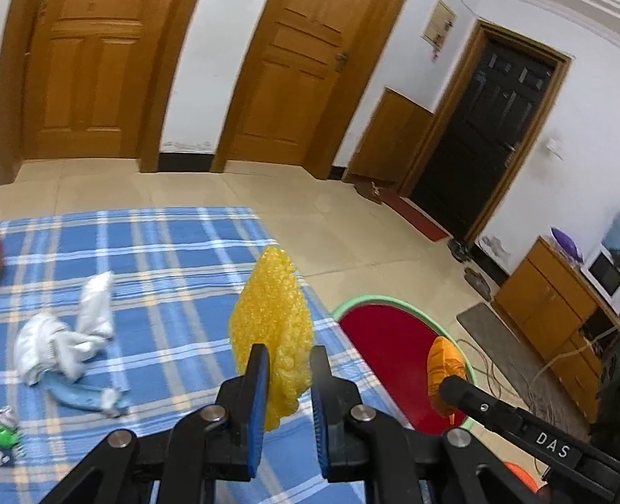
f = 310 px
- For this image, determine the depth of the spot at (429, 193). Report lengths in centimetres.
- about 285.9 centimetres
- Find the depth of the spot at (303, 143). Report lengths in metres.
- about 2.379 metres
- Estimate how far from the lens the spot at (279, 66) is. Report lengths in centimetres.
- about 181.3 centimetres
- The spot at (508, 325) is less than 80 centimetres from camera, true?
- no
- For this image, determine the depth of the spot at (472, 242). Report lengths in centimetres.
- about 243.2 centimetres
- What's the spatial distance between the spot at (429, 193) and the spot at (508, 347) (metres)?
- about 1.745 metres
